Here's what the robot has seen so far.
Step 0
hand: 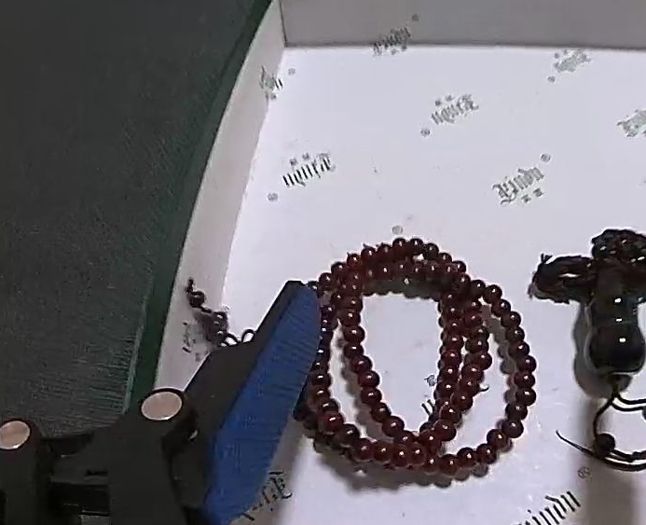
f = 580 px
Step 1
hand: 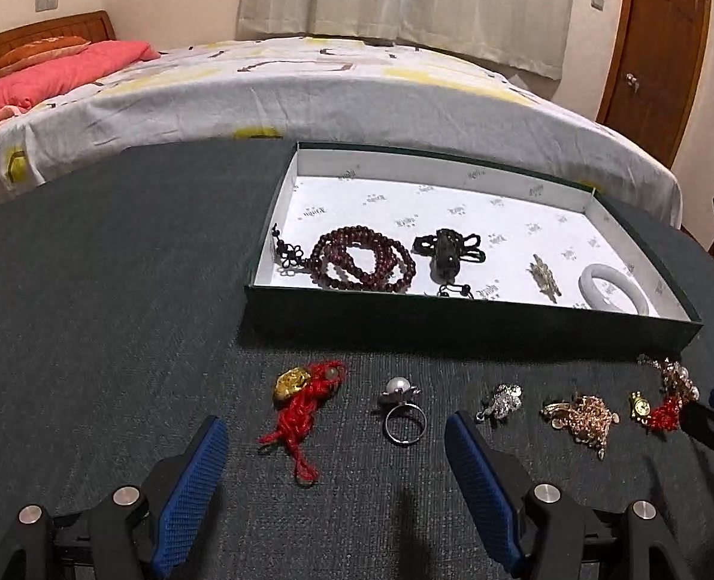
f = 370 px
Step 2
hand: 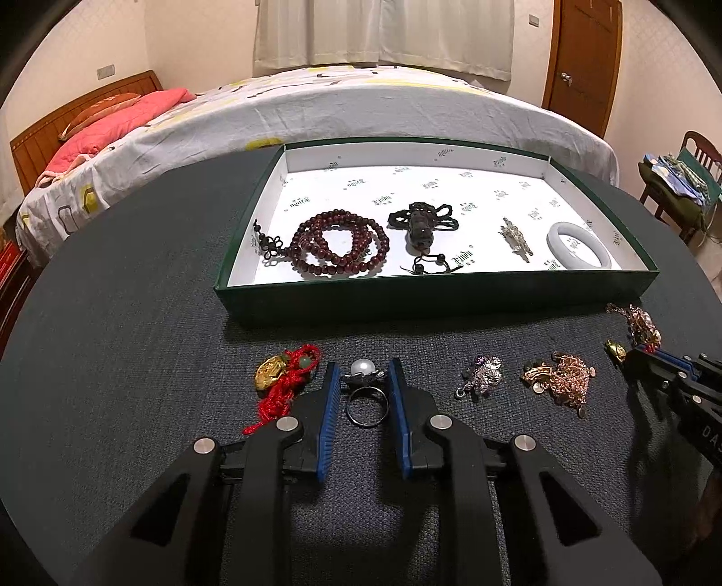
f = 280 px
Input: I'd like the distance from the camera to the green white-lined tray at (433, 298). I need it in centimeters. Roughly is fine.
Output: about 13 cm
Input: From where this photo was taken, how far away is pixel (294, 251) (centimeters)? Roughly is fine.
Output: about 18 cm
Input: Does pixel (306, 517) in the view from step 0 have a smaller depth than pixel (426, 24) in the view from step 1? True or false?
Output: true
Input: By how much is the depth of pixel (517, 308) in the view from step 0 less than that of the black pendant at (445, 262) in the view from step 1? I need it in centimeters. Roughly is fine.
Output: 8 cm
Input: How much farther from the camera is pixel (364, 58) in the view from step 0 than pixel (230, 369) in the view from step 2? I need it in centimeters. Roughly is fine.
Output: 9 cm
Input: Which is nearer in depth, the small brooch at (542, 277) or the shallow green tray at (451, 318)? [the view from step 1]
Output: the shallow green tray
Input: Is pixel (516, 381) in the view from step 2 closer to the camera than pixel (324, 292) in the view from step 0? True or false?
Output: true
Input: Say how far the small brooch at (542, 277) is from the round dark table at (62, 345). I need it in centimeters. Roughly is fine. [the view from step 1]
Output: about 33 cm
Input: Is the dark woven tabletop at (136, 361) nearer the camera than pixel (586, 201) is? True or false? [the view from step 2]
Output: true
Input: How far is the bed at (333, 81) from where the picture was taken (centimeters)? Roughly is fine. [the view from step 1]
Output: about 49 cm
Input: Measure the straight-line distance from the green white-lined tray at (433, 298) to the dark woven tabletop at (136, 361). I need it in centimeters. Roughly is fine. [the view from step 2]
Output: about 19 cm
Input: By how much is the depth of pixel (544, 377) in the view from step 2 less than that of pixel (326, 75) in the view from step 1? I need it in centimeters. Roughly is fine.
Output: 38 cm
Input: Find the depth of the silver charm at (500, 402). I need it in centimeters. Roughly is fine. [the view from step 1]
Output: about 16 cm
